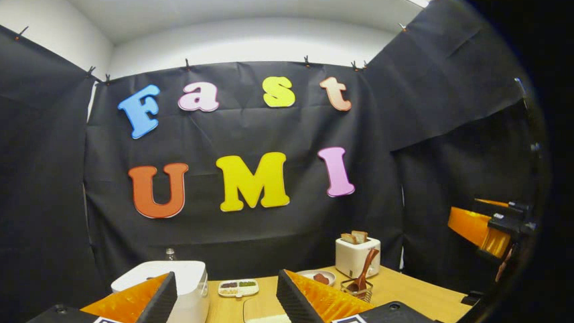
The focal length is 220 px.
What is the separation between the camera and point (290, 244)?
997mm

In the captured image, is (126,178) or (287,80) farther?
(287,80)

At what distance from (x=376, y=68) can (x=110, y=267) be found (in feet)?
7.083

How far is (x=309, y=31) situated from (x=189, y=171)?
6.992 feet

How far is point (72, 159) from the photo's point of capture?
2.231 feet

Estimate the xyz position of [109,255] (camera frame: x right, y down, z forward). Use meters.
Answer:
(-0.893, 0.553, 0.719)

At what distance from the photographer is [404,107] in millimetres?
1128

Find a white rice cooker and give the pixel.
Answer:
[180, 295]

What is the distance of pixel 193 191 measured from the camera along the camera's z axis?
94.5 centimetres

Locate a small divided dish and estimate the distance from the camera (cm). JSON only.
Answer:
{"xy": [237, 287], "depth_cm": 69.1}

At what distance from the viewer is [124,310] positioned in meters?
0.057

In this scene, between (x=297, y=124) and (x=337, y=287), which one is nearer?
(x=337, y=287)

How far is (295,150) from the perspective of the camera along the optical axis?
1128mm

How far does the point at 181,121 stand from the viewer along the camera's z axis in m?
1.018

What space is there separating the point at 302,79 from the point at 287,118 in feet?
1.154

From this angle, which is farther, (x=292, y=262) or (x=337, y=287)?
(x=292, y=262)

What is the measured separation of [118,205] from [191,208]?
15.61 inches

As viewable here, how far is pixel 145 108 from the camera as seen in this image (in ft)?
3.227

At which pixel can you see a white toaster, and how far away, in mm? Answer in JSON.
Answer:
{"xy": [355, 255], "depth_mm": 695}

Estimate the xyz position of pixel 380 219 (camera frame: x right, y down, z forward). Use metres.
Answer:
(0.528, 0.332, 1.052)
